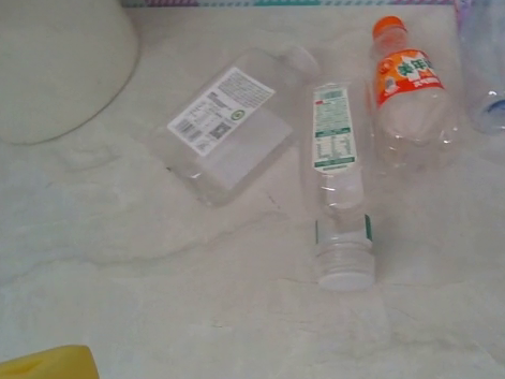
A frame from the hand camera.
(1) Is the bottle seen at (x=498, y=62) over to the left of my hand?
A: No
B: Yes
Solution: A
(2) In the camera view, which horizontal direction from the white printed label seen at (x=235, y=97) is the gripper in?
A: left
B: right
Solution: B
